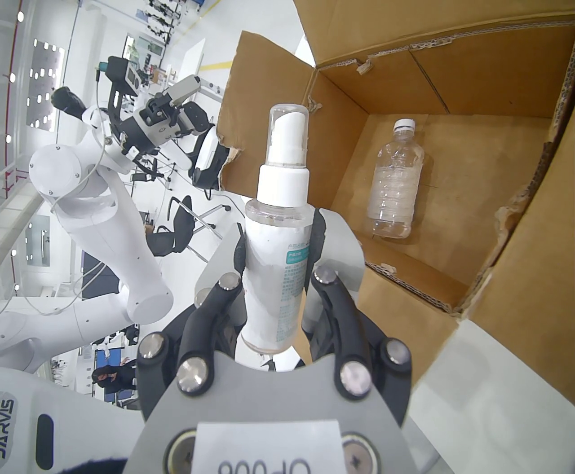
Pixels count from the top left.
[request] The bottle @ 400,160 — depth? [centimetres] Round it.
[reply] 32 centimetres
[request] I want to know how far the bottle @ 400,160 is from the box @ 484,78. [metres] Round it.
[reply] 0.13 metres
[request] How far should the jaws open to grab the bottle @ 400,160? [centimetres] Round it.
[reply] 7 centimetres
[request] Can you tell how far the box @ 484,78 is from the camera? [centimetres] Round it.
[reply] 22 centimetres
